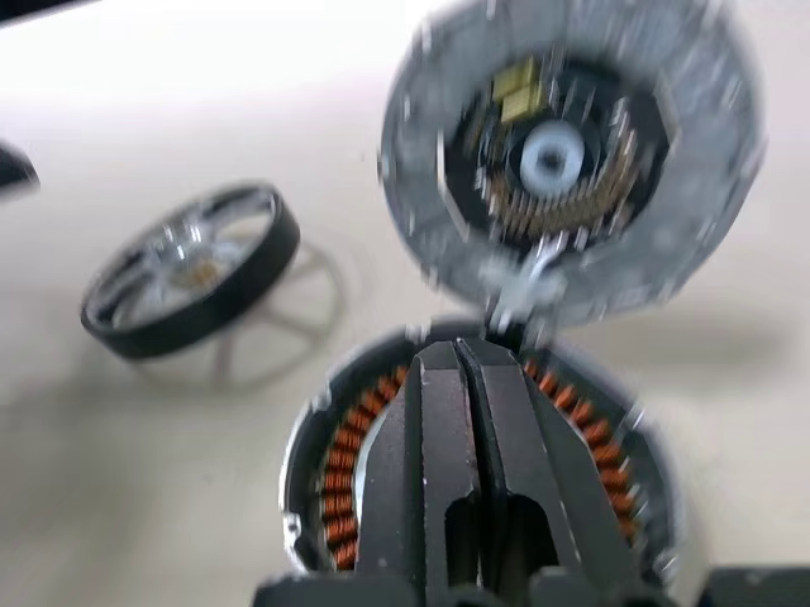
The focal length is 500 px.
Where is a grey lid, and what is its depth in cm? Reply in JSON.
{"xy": [676, 44], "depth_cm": 11.4}
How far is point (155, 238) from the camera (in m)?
0.19
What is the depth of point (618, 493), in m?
0.12
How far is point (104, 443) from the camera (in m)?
0.16
